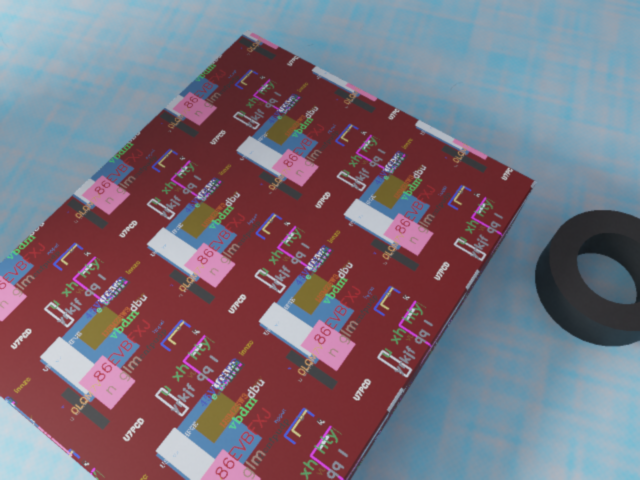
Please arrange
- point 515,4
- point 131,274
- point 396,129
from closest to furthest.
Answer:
point 131,274 → point 396,129 → point 515,4

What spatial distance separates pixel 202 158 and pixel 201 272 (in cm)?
5.0

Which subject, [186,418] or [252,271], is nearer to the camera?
[186,418]

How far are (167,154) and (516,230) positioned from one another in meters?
0.157

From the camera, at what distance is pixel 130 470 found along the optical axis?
185mm

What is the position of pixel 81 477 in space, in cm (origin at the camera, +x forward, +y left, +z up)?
(22.5, 8.9, -8.9)

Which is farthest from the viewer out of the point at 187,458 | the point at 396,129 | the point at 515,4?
the point at 515,4

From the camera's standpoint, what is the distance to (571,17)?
338 mm

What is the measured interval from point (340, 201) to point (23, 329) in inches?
4.78

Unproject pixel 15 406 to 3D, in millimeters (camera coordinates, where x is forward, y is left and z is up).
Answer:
(195, 99, -54)

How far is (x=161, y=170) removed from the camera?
9.37 inches

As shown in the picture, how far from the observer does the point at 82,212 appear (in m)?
0.229

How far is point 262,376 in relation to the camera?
19.9 cm

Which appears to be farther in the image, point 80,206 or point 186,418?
point 80,206

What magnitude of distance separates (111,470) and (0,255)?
0.131 metres

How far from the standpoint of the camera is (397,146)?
0.798 ft

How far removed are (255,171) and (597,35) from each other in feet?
0.718

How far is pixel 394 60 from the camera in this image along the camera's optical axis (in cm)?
32.3

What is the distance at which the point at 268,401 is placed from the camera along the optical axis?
19.5 centimetres

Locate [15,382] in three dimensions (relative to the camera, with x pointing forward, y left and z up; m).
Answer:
(0.198, 0.100, -0.047)

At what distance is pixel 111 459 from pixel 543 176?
0.222m

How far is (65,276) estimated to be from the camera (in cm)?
21.6
